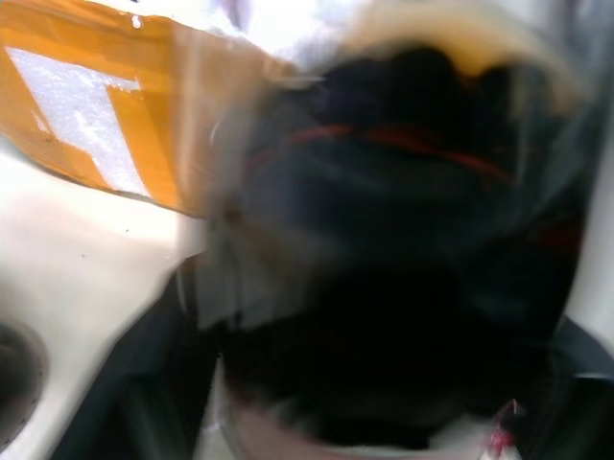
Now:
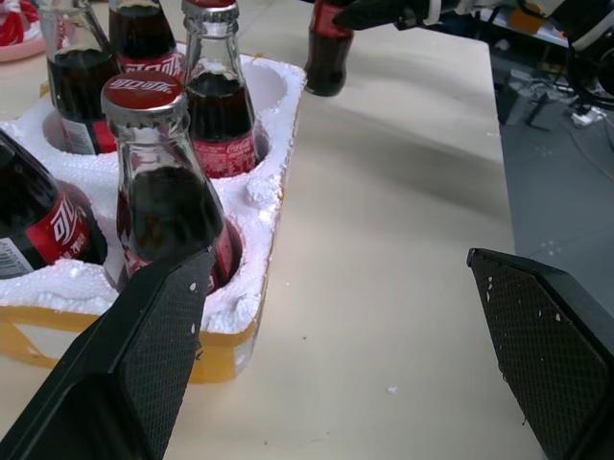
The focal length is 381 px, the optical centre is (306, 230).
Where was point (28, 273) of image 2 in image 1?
out of view
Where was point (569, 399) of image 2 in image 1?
on the gripper
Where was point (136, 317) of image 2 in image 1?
on the gripper
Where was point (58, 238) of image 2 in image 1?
out of view
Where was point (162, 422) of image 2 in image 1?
on the gripper
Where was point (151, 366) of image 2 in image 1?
on the gripper
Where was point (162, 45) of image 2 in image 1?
out of view
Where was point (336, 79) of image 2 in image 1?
out of view
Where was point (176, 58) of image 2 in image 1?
out of view
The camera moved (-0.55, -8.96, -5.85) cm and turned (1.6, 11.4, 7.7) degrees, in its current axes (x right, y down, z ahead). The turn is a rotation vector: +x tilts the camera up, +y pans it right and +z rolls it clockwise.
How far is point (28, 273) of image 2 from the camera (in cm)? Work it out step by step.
Same point in image 1: out of view, so can't triangulate
Depth ~ 17.2 cm
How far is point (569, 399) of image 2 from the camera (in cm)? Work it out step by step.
Same point in image 1: it moves with the camera, so can't triangulate
Depth ~ 6.5 cm
